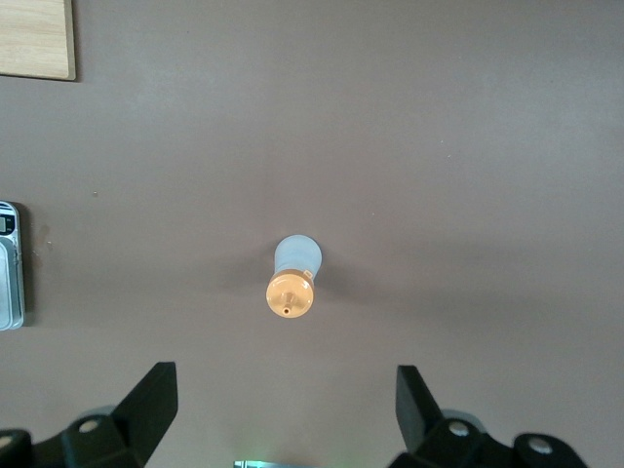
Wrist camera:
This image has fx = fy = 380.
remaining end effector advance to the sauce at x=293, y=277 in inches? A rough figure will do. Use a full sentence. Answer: Along where the gripper points, the separation between its tips and the sauce at x=293, y=277 is 10 inches.
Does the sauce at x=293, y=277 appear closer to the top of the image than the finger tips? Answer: Yes.
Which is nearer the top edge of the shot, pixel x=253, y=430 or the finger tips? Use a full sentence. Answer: The finger tips are closer to the top edge than pixel x=253, y=430.
